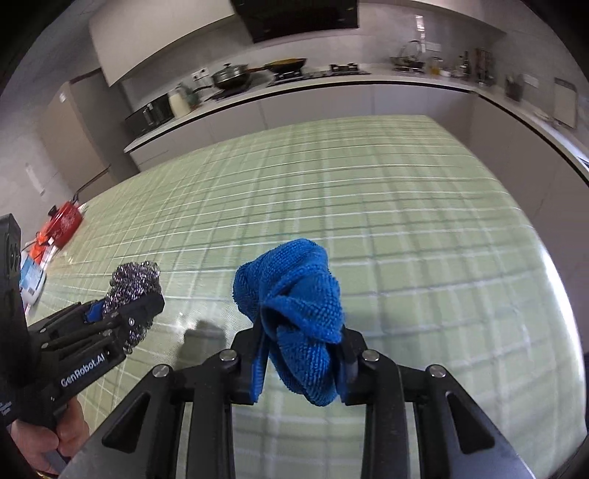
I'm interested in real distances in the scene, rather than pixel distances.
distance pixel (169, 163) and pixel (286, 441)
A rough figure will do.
~61 centimetres
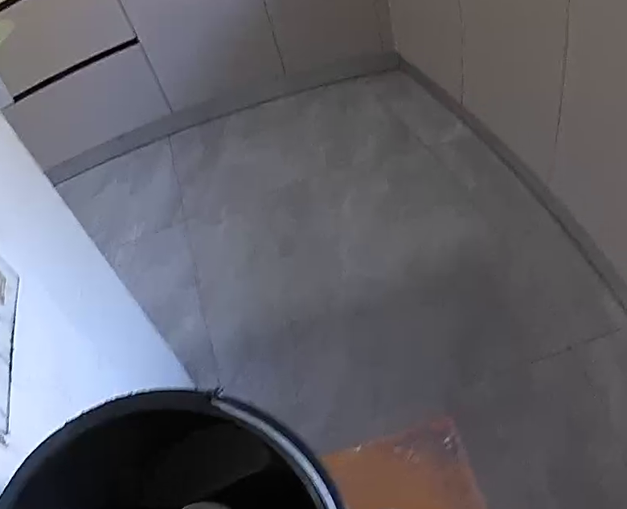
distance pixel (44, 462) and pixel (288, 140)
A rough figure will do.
~144 centimetres
